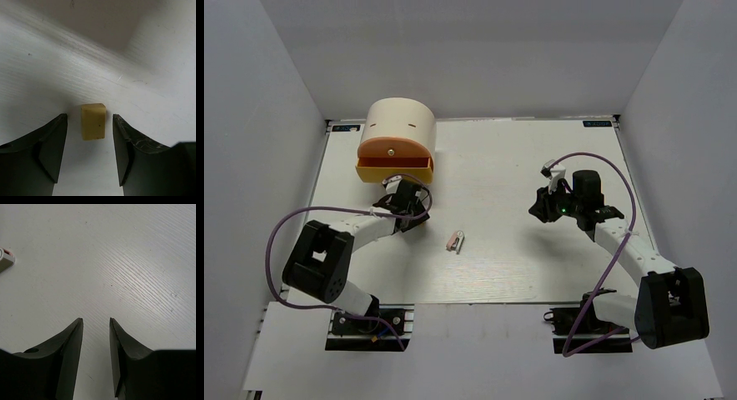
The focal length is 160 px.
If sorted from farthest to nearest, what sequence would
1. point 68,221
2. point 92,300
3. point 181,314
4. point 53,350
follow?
point 68,221
point 92,300
point 181,314
point 53,350

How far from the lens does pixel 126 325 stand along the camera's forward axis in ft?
0.782

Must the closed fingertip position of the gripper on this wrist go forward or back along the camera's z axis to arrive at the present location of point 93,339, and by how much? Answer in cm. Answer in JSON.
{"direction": "forward", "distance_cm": 9.8}

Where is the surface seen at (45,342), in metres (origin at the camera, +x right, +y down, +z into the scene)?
(-0.030, 0.023, 0.090)

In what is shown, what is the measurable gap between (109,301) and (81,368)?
112 millimetres

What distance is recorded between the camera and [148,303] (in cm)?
23.5

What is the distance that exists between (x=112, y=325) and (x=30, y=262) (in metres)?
0.227

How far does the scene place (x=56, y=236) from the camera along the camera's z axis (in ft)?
0.922

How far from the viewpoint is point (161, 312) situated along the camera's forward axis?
0.754 feet

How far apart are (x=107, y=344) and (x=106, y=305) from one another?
59mm

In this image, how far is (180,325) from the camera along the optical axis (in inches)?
8.75

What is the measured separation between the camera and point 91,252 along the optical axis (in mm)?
264

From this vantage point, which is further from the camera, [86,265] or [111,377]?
[86,265]

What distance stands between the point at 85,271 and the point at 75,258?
0.097 feet

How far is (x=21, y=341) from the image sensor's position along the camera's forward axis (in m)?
0.273

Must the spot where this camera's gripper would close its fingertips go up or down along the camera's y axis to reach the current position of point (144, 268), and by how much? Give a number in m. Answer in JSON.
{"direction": "up", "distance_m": 0.069}

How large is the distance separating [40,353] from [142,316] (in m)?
0.189

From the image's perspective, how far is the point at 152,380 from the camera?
1.41 inches

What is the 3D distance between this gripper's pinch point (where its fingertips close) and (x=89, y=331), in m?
0.105

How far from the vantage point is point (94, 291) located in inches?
10.05

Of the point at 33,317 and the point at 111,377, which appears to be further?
the point at 33,317

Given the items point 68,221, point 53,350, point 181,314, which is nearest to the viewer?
point 53,350

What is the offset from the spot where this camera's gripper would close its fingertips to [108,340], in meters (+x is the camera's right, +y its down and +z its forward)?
(0.017, 0.040, 0.093)

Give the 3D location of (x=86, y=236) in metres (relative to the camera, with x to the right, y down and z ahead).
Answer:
(-0.019, -0.109, 0.268)

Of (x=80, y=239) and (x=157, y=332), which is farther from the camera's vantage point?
(x=80, y=239)

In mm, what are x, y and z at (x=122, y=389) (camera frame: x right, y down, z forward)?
(11, 39, 70)

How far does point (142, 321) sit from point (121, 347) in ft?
0.532
